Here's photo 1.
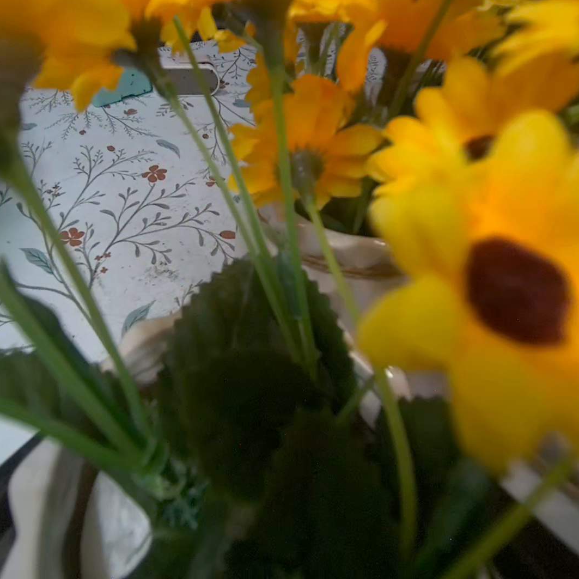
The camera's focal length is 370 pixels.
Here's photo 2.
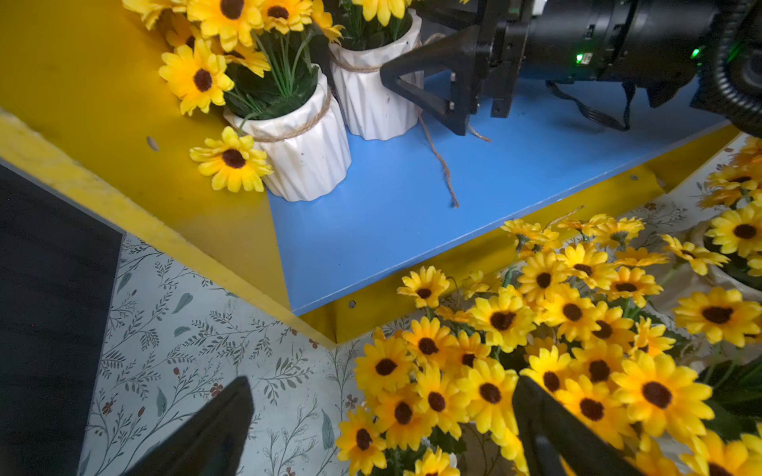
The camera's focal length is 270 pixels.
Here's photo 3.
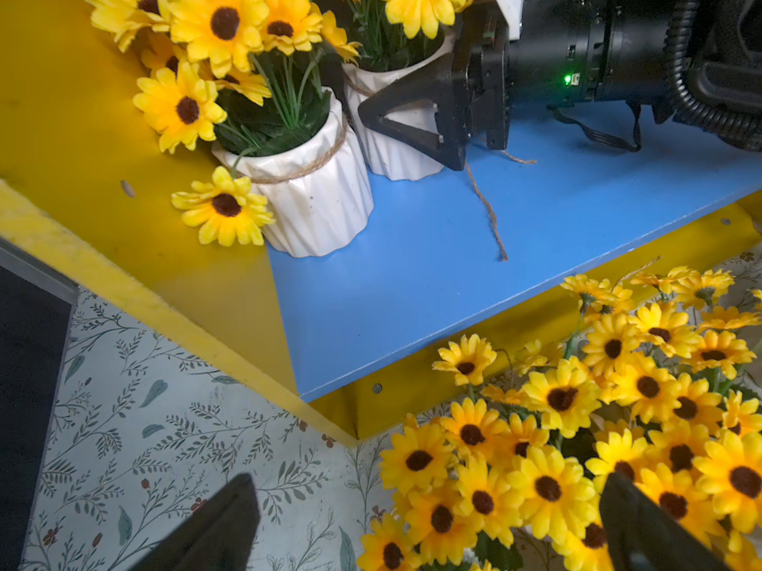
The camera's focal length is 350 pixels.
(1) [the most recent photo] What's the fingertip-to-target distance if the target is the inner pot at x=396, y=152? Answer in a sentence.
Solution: The gap between the jaw tips and the inner pot at x=396, y=152 is about 0.236 m.
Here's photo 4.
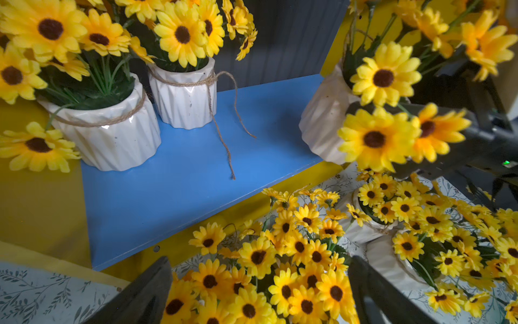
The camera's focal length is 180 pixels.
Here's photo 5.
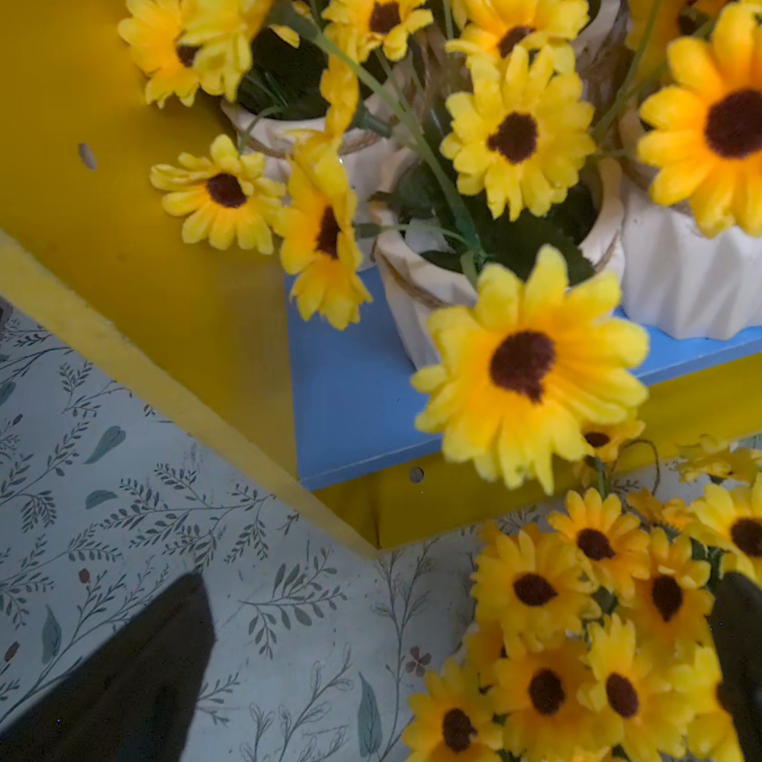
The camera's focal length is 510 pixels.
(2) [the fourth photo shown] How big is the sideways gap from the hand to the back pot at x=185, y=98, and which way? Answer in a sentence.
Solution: To be in line with the back pot at x=185, y=98, the fingertips should slide 0.096 m to the left.
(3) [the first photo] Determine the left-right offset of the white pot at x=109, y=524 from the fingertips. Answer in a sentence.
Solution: Centering the tool tip on the white pot at x=109, y=524 calls for a sideways translation of 0.027 m to the left.
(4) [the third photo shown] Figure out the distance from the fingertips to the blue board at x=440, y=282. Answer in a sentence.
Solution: From the fingertips, the distance to the blue board at x=440, y=282 comes to 0.159 m.
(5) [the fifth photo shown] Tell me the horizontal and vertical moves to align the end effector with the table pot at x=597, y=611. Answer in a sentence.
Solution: Lining the jaws up with the table pot at x=597, y=611 requires a translation of 0.040 m to the right and 0.051 m down.
